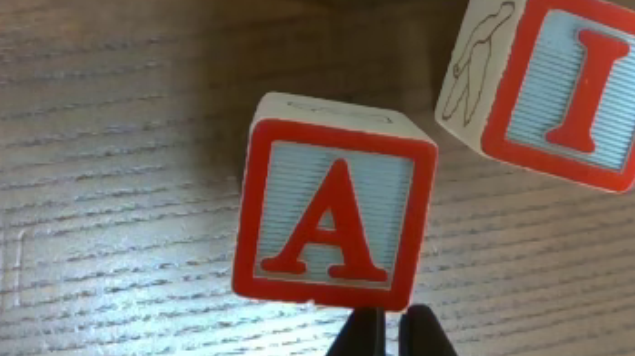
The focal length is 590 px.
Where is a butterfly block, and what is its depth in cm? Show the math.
Location: (341, 158)
Edges: (242, 192), (424, 216)
Size in the image = √((424 - 242)² + (216 - 192)²) = 184 px
True size ≈ 2.9 cm
Depth = focal length × true size / size in the image = 590 × 2.9 / 184 = 9.3 cm
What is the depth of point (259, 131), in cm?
8.9
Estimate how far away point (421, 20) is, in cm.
12.0
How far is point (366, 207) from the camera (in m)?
0.09
